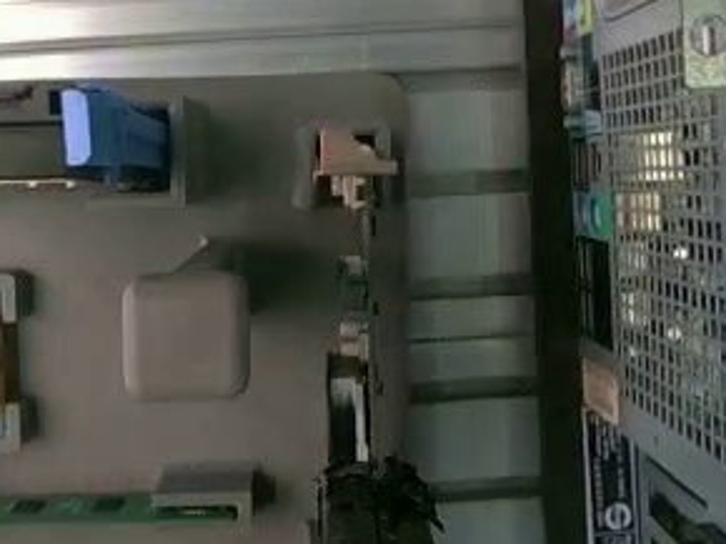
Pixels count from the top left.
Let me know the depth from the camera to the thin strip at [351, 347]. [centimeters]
around 31.1 cm
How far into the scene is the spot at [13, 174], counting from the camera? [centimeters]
around 21.6 cm
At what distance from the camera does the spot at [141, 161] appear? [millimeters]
around 288 mm
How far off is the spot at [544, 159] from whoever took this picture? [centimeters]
around 36.2 cm
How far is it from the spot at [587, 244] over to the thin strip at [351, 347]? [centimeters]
around 9.8 cm
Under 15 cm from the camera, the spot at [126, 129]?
no
